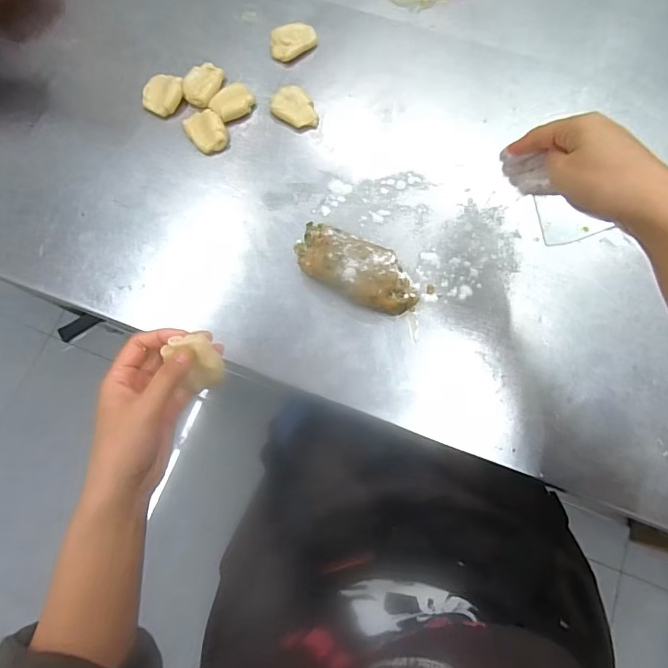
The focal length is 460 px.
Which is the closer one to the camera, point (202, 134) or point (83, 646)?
point (83, 646)

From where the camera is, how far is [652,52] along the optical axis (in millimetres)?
504

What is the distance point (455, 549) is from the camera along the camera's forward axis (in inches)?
17.56

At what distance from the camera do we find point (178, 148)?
0.485 m

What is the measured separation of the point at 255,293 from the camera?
17.60 inches

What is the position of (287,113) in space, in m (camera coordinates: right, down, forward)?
(-0.050, -0.238, 0.480)

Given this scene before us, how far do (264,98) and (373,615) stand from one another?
0.491m

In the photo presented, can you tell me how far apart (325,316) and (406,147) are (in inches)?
8.15

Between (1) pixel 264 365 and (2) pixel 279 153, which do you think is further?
(2) pixel 279 153

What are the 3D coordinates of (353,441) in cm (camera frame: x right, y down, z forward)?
(2.1, 11.6, 50.1)

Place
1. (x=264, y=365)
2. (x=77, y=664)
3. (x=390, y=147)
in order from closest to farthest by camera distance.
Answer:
1. (x=77, y=664)
2. (x=264, y=365)
3. (x=390, y=147)

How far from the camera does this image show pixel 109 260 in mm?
455

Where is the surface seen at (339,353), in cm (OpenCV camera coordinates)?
(0.6, 1.7, 43.1)

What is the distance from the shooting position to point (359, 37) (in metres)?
0.507

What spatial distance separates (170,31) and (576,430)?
0.613m

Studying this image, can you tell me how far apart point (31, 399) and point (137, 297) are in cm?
100.8

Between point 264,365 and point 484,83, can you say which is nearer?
point 264,365

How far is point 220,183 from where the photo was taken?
476mm

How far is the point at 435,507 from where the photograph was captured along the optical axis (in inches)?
18.34

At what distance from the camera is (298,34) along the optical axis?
1.637 feet

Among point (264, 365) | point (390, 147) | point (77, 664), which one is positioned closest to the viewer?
point (77, 664)

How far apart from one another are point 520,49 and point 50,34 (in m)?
0.552

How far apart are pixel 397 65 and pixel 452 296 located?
274 mm
